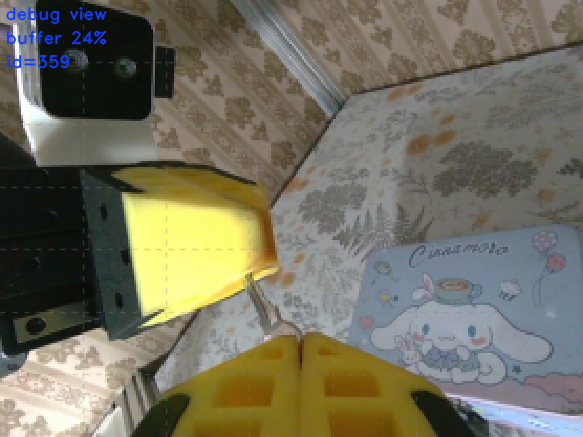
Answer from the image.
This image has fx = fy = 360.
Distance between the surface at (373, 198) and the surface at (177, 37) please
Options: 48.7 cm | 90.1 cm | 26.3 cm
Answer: 48.7 cm
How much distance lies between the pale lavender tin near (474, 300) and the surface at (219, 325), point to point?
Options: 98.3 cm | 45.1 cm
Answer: 45.1 cm
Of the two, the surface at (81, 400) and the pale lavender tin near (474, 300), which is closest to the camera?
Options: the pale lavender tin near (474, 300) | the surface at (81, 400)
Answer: the pale lavender tin near (474, 300)
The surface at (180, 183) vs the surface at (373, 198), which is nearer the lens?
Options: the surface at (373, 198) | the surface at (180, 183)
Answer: the surface at (180, 183)
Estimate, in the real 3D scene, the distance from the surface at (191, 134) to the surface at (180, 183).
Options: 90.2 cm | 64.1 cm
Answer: 64.1 cm
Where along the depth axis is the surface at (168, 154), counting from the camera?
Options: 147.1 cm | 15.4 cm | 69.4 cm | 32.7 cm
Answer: 69.4 cm
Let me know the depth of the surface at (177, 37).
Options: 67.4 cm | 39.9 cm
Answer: 67.4 cm
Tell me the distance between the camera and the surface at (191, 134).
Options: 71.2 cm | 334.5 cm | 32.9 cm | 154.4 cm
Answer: 71.2 cm
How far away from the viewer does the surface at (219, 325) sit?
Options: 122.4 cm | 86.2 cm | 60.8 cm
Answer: 60.8 cm
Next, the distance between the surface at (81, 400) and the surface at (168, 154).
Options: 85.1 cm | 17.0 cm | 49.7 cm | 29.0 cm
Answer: 49.7 cm
